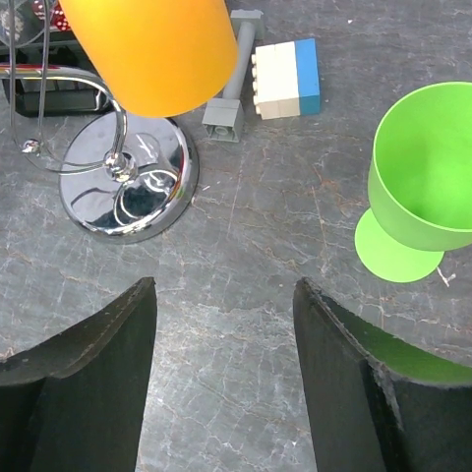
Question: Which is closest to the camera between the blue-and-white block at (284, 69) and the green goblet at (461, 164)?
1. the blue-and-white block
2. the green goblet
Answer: 2.

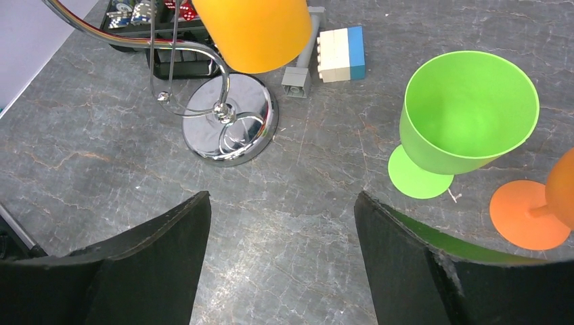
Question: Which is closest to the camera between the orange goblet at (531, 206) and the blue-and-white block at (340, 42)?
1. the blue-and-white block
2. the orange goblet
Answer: 2.

